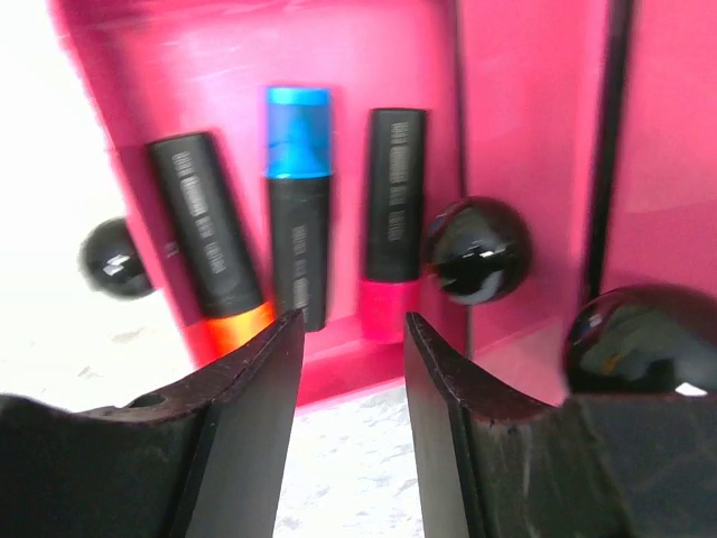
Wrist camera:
Guess how far the surface at <690, 243> is from the lens. No need to be exact.
Answer:
~76 millimetres.
Between the surface at <573, 59> and the surface at <109, 267>, what's closest to the camera?
Answer:
The surface at <573, 59>.
Which is farther away in this picture, the surface at <40, 515> or the surface at <663, 328>?
Answer:
The surface at <663, 328>.
Is the surface at <501, 168> more in the foreground than the surface at <355, 104>?
Answer:
Yes.
